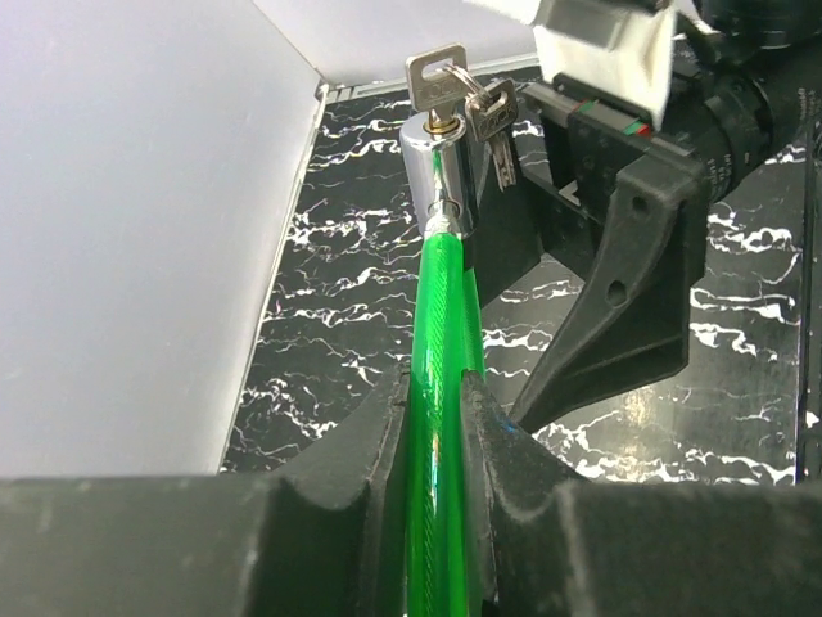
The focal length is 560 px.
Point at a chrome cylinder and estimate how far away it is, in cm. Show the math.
Position in the image: (436, 151)
Edges: (409, 179), (470, 171)
Size in pixels = sqrt((470 - 409)^2 + (179 - 171)^2) = 62 px
True size: about 1.9 cm
Distance = focal length * true size / size in pixels = 560 * 1.9 / 62 = 17.2 cm
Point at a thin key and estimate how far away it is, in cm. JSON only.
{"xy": [488, 108], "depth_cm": 17.2}
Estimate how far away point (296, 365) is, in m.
0.796
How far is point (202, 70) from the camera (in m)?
0.778
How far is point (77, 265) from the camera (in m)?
0.645
